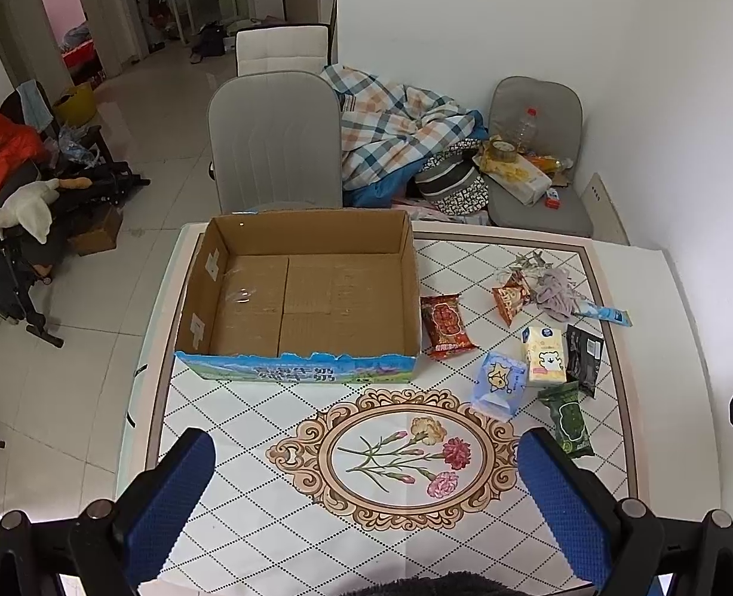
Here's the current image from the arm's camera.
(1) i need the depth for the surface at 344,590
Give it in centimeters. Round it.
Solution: 37
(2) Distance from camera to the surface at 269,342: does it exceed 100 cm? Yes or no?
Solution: no
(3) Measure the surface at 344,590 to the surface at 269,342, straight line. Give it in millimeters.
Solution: 384
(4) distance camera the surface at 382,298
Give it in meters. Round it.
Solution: 0.59
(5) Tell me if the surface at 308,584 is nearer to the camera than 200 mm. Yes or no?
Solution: no
